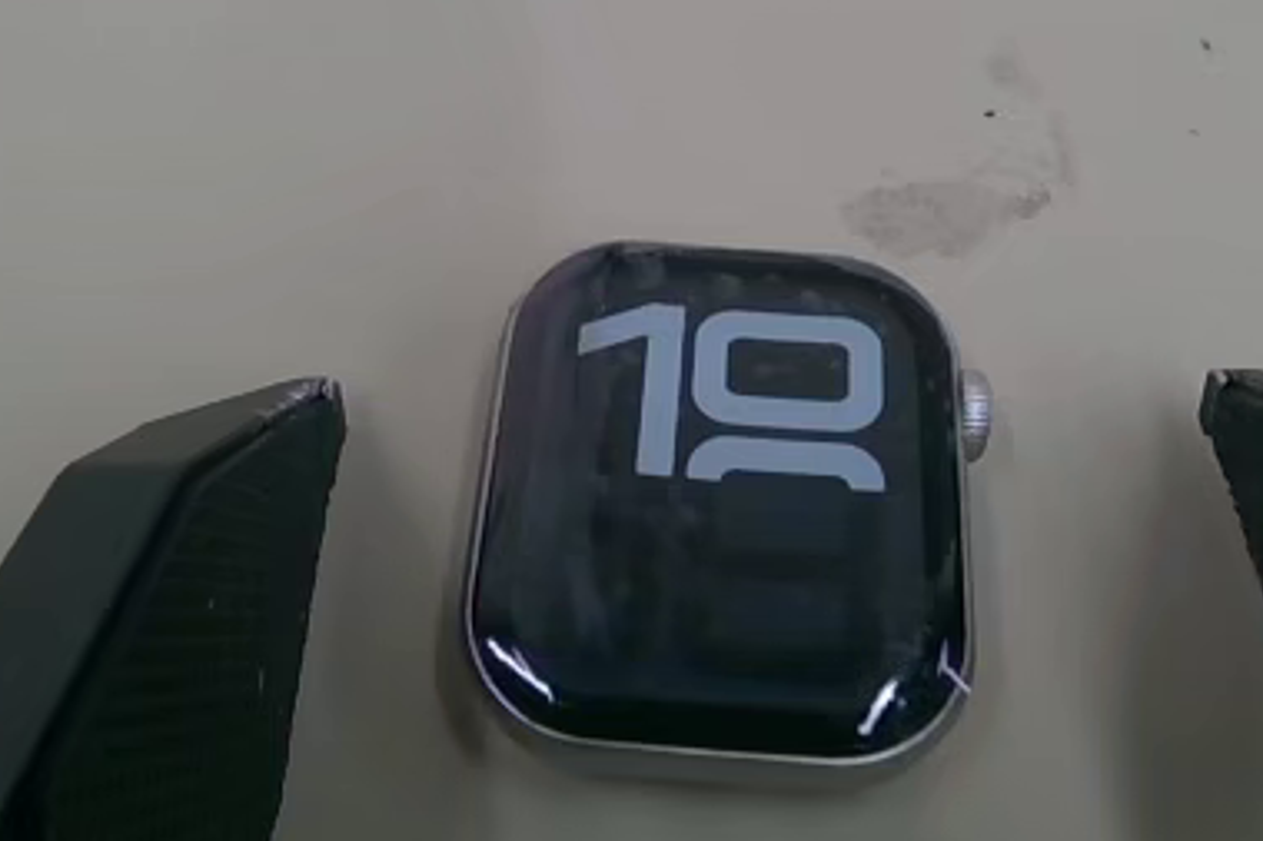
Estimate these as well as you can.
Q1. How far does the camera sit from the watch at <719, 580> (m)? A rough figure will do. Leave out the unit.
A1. 0.09

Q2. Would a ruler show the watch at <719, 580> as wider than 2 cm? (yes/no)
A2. yes

